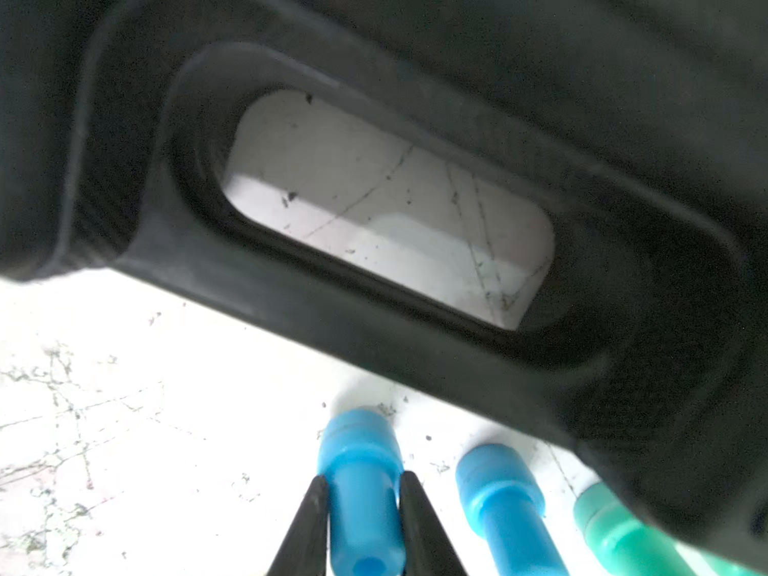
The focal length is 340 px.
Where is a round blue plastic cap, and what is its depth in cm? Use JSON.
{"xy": [501, 497], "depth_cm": 10.7}
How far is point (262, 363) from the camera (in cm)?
11.3
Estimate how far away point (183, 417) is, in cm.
12.0
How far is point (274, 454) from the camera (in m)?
0.124
